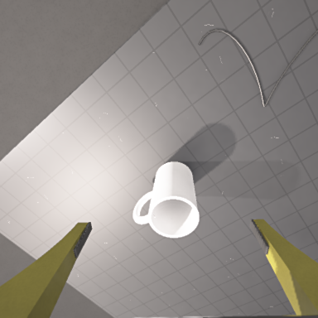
Of the surface at <193, 301> and the surface at <9, 36>, the camera is farther from the surface at <9, 36>.
The camera depth at the mug at pixel <171, 210> is 322 mm.
The surface at <90, 151> appears at a camera distance of 353 mm.
The range offset of the surface at <106, 306> beyond the surface at <285, 220> is 144 mm.
Of the surface at <25, 178> and the surface at <139, 0>, the camera is farther from the surface at <139, 0>.
distance from the mug at pixel <171, 210> to the surface at <193, 301> is roughly 319 mm
